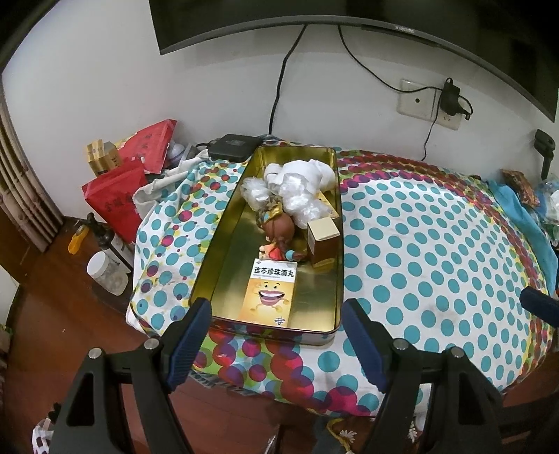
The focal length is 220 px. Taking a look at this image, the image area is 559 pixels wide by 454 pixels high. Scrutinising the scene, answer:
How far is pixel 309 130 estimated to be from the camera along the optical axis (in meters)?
0.471

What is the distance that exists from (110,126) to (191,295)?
0.804 metres

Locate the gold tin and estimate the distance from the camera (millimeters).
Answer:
[224,241], 288 millimeters

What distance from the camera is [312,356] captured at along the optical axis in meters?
0.209

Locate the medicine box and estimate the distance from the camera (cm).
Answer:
[270, 294], 22.2 cm

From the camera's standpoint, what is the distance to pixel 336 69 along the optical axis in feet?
1.094

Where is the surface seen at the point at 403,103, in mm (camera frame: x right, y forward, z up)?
(281, 340, 305)

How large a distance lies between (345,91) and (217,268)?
1.447 ft

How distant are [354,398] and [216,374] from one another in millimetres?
154

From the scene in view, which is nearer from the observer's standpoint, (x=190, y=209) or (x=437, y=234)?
(x=437, y=234)

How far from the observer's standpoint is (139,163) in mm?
361

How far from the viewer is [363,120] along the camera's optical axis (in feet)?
1.347

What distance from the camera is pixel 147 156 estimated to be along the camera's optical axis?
471 mm

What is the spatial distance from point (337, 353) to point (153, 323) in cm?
23.7

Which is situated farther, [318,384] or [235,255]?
[235,255]

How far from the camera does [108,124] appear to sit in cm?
53.9

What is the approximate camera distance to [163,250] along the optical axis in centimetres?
32.2

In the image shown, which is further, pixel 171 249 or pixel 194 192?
pixel 194 192

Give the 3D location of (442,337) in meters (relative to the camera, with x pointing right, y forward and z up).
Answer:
(0.211, 0.191, -0.122)
